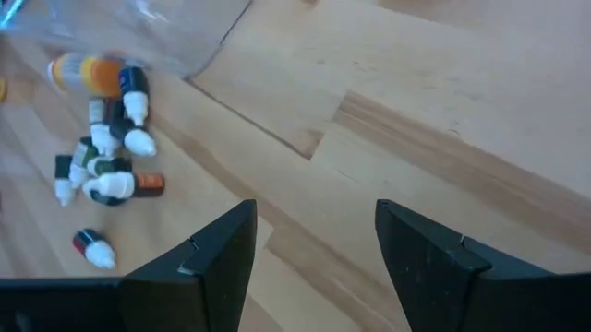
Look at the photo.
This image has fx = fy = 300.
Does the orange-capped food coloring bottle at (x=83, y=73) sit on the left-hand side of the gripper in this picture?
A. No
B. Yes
B.
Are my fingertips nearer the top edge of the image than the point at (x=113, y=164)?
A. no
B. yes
A.
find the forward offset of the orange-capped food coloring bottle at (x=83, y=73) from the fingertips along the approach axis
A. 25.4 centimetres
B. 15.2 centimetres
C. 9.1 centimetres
B.
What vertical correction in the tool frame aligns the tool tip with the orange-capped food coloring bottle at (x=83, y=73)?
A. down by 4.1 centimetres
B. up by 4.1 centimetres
B.
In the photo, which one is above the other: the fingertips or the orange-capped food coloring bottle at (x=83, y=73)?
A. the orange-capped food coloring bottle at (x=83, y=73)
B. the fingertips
A.
